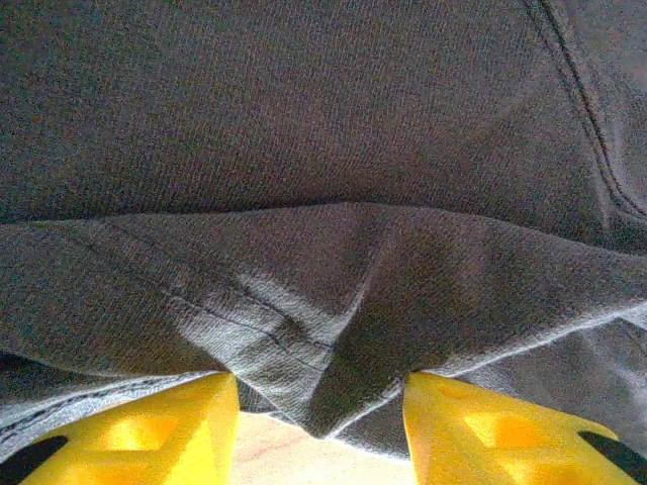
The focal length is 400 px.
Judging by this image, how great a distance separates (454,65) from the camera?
0.11 meters

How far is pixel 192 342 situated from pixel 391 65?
8.2 cm

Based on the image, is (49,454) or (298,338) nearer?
(49,454)

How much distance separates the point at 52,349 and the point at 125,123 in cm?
4.8

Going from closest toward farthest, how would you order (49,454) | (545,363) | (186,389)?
1. (49,454)
2. (186,389)
3. (545,363)

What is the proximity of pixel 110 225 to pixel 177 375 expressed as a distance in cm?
3.8

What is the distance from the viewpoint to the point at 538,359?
5.61 inches

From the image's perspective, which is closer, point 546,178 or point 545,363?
point 546,178

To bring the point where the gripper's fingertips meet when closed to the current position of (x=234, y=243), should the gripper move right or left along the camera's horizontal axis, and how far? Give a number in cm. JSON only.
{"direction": "left", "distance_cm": 1.9}

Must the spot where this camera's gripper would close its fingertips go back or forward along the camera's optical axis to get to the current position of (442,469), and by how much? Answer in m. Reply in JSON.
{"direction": "back", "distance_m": 0.028}

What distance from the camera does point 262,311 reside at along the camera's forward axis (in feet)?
0.29

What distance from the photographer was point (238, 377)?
0.316ft

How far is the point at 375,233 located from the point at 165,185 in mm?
50

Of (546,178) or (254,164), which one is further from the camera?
(546,178)

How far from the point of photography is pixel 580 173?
12.2 centimetres

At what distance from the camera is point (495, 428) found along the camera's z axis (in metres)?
0.07

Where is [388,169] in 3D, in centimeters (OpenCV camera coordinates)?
(1.9, -2.0, 10.4)

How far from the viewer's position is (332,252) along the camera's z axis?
94 millimetres

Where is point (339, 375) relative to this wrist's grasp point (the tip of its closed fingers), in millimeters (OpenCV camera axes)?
(5, -1, 9)

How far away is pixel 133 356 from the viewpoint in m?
0.08

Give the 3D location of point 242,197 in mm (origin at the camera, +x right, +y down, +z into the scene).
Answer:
(-18, -11, 93)

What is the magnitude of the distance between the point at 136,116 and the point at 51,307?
42 millimetres

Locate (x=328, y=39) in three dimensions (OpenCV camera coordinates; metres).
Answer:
(0.002, -0.049, 0.094)

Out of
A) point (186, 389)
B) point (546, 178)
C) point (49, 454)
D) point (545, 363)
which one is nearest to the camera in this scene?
point (49, 454)

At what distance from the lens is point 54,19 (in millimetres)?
75

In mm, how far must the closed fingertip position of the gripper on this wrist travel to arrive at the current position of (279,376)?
11
